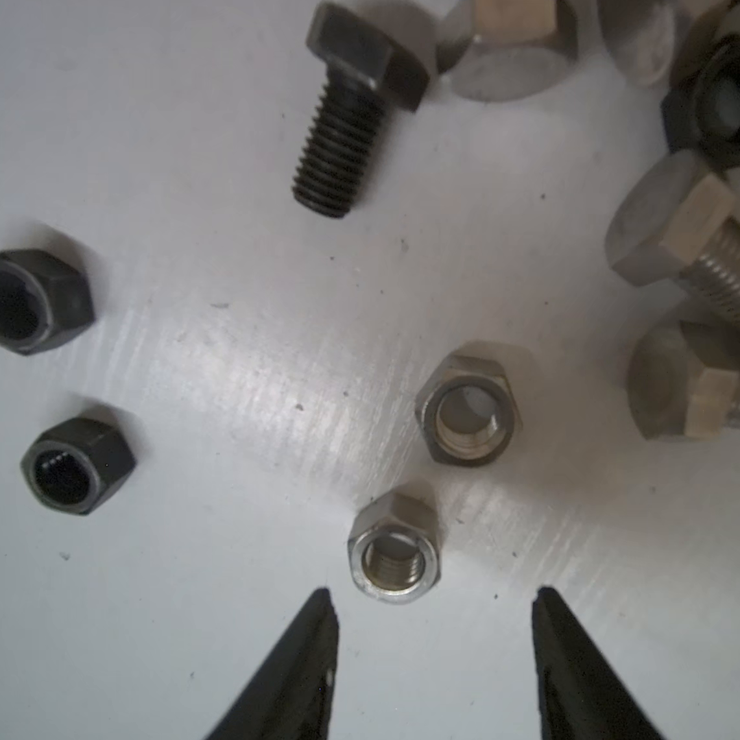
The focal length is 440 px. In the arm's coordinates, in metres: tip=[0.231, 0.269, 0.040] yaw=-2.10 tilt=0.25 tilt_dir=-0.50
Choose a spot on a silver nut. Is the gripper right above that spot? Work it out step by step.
Silver nut: at (394, 555)
Where the gripper would land: (428, 560)
Gap right in the image ≈ -0.010 m
Gap up in the image ≈ -0.003 m
Image right, in the arm's axes = (cos(yaw), sin(yaw)) = (cos(-2.10), sin(-2.10)) = (-0.505, -0.863)
Image up, in the arm's axes = (-sin(yaw), cos(yaw)) = (0.863, -0.505)
Move = gap right · image right + gap up · image up = -0.010 · (-0.505, -0.863) + (-0.003) · (0.863, -0.505) = (0.002, 0.010) m
New position = tip + move = (0.231, 0.269) + (0.002, 0.010) = (0.233, 0.279) m
Distance to move = √(0.002² + 0.010²) = 0.010 m
Lined up (within 0.02 m)? 0.010 < 0.02, so yes
